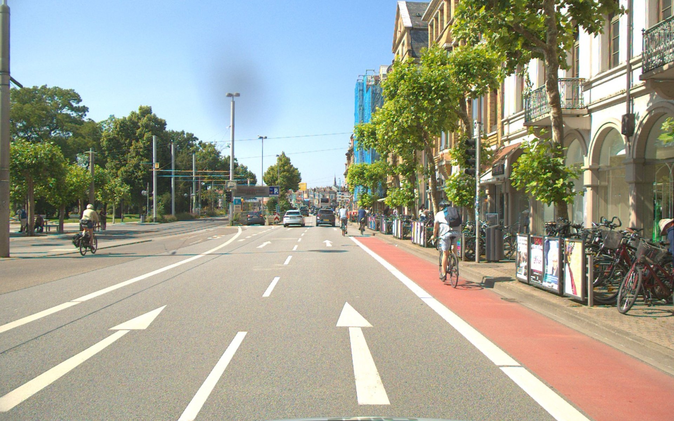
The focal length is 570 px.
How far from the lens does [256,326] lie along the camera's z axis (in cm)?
745

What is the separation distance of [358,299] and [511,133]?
17.8 m

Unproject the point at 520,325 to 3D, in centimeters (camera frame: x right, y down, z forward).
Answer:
(245, 156, 781)

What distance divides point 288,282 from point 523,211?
16.6 meters

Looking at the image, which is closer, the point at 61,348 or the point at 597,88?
the point at 61,348

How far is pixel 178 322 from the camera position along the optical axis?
25.6 feet

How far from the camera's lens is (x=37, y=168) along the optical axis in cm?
3390

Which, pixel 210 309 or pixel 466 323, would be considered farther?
pixel 210 309

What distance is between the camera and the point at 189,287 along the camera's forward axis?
1152 cm

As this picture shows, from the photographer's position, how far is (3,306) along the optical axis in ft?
31.1

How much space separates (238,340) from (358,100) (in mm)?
71721

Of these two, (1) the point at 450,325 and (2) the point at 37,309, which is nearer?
(1) the point at 450,325

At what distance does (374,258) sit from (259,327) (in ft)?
36.6

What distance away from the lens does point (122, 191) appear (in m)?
64.4

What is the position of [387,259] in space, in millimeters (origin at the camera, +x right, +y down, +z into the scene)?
(1437, 1605, 18263)

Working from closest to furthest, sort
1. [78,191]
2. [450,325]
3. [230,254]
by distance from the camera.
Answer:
[450,325], [230,254], [78,191]

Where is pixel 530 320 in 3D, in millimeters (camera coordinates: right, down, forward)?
(2707, 1555, 8172)

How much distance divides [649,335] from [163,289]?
27.9 feet

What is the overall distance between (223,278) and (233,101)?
46681mm

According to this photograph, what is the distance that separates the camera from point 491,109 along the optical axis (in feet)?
94.3

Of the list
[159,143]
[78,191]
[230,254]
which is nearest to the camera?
[230,254]

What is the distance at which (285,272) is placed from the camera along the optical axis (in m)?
14.1

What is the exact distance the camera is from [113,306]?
30.6 feet
